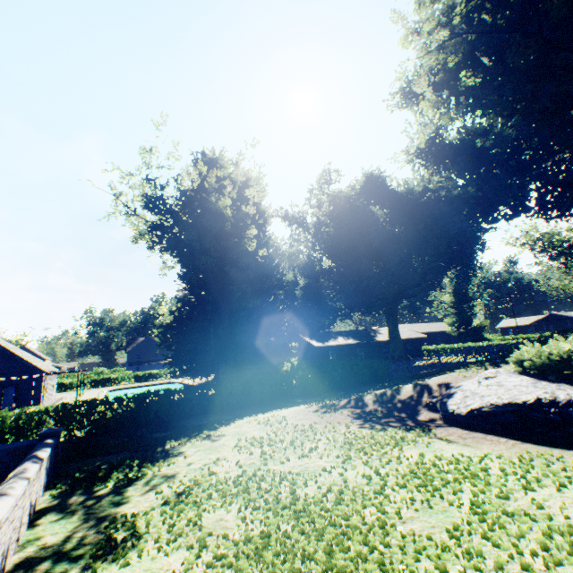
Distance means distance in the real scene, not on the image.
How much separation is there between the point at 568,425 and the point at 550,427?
340mm

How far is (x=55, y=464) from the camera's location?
715 centimetres

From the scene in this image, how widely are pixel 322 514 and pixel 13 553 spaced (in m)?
4.48

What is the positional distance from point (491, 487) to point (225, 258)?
2352 centimetres

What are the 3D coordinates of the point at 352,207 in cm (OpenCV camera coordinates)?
(846, -1018, 3681)

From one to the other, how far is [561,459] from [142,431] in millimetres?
16246

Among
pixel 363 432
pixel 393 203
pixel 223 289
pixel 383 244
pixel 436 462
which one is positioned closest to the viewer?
pixel 436 462

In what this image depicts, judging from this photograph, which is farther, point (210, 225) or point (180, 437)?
point (210, 225)

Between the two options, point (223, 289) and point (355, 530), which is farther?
point (223, 289)

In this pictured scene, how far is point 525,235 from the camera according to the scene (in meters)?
47.3

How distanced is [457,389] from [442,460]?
4.03 metres

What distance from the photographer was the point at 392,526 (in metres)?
4.02

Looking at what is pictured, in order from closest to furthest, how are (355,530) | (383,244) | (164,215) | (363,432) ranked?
(355,530) < (363,432) < (164,215) < (383,244)

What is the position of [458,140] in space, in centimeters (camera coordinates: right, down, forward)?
(1559, -1324, 2592)

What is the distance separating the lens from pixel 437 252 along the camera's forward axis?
40.8 meters

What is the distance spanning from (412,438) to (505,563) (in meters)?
4.54

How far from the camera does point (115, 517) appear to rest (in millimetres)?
4848

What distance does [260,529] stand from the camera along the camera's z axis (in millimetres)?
4176

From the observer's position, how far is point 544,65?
14047 millimetres

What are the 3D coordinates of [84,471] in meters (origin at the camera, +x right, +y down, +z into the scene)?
(-4.89, 4.48, 6.95)

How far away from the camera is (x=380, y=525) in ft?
13.2

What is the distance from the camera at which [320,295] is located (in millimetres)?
39500

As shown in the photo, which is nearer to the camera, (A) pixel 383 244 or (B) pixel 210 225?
(B) pixel 210 225
